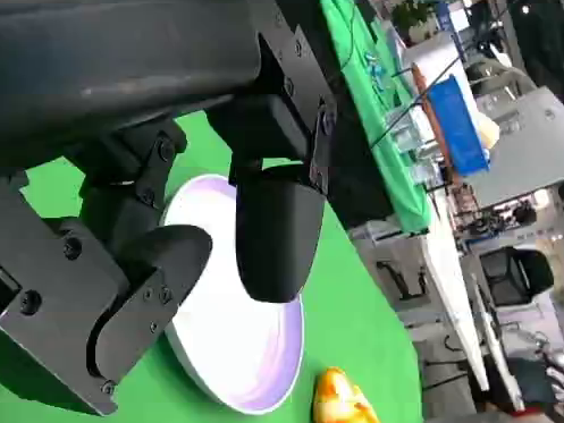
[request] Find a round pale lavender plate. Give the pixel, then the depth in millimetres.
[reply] column 241, row 350, 370 mm
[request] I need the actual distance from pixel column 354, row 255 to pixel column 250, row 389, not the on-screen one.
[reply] 448 mm
